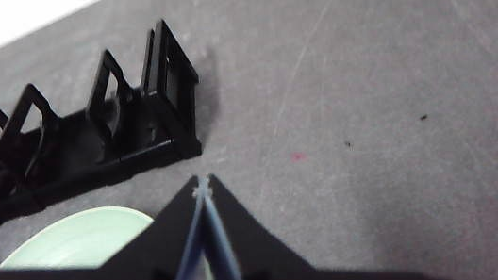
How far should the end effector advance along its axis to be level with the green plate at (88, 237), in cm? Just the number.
15.5
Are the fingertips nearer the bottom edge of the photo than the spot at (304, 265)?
no
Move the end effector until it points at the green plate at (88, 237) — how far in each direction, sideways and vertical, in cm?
8.9 to the left / 14.3 down
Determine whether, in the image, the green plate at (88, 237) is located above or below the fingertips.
below
